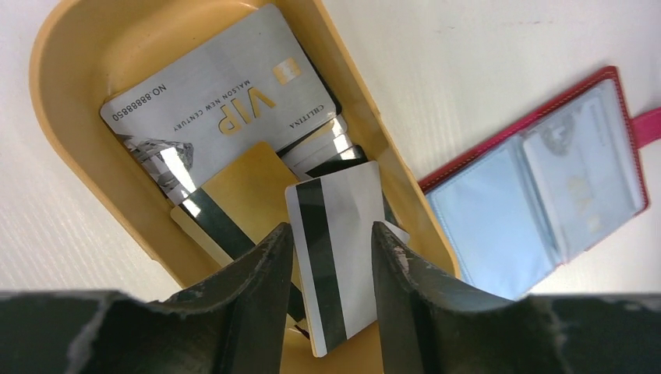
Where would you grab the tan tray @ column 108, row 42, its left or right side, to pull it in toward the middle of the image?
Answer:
right
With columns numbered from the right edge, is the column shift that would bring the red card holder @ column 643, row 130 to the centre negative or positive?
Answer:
positive
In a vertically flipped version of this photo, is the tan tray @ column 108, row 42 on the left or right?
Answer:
left
